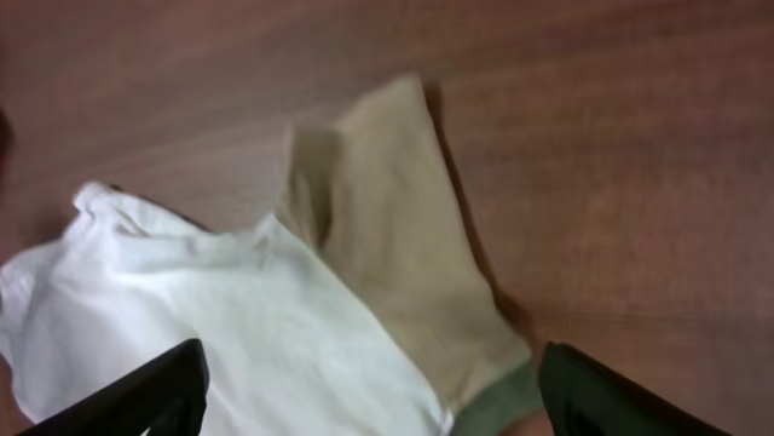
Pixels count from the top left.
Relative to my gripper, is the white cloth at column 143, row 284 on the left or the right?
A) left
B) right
A
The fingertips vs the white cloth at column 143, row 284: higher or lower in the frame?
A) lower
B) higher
A
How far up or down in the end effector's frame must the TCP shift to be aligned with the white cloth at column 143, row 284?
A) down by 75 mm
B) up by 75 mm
A
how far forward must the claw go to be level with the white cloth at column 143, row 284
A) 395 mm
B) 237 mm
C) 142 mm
C
